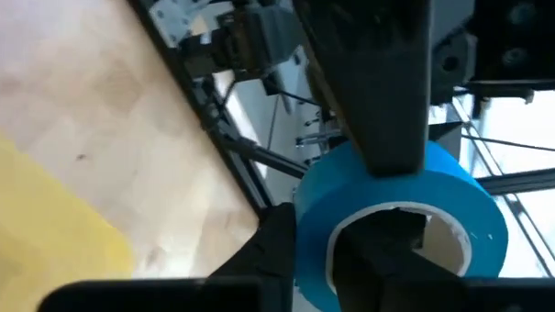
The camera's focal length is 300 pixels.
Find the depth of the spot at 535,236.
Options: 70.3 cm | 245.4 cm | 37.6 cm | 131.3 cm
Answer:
245.4 cm
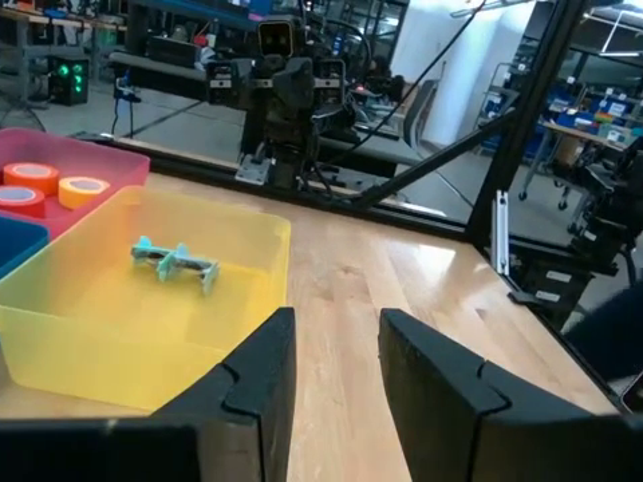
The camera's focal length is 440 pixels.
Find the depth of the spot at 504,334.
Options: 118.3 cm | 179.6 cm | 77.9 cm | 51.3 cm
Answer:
51.3 cm
